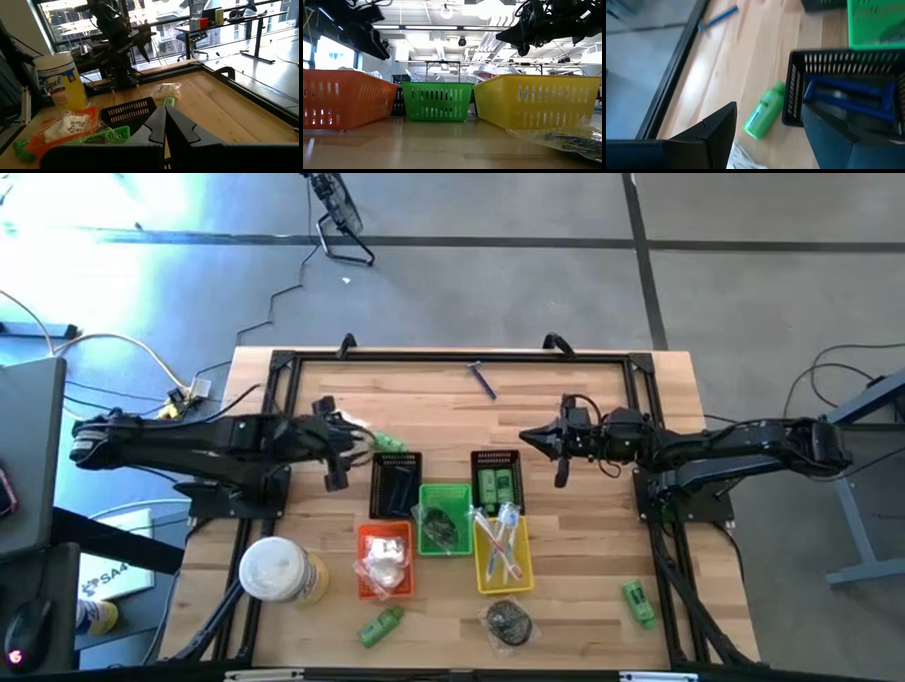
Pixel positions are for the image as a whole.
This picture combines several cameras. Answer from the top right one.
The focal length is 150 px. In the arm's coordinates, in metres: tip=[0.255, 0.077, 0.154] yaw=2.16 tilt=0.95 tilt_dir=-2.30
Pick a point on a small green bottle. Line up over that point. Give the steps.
Small green bottle: pixel (763, 116)
Where the gripper would land: (796, 147)
Gap right in the picture ≈ -0.040 m
Gap up in the picture ≈ 0.044 m
Picture right, in the arm's axes = (cos(yaw), sin(yaw)) = (cos(2.16), sin(2.16)) = (-0.556, 0.831)
Picture up, in the arm's axes = (-sin(yaw), cos(yaw)) = (-0.831, -0.556)
Move = gap right × picture right + gap up × picture up = -0.040 × (-0.556, 0.831) + 0.044 × (-0.831, -0.556) = (-0.014, -0.058) m
Target = tip + move = (0.255, 0.077) + (-0.014, -0.058) = (0.241, 0.019) m
Distance to move = √((-0.014)² + (-0.058)²) = 0.060 m
Lined up before moving (within 0.02 m)? 0.060 ≥ 0.02, so no
